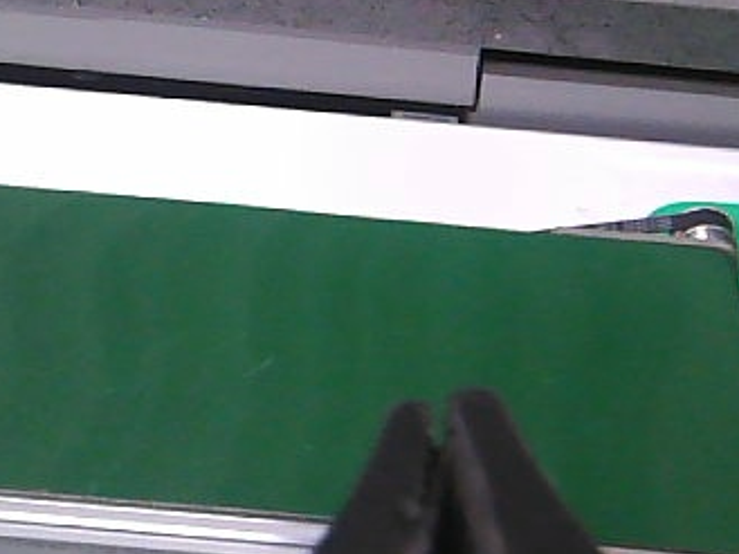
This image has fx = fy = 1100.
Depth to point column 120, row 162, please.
59.4 centimeters.
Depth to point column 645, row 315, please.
42.2 centimeters.
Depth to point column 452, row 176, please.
59.6 centimeters.
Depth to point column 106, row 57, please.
64.6 centimeters.
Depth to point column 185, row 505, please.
35.9 centimeters.
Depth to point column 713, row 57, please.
58.0 centimeters.
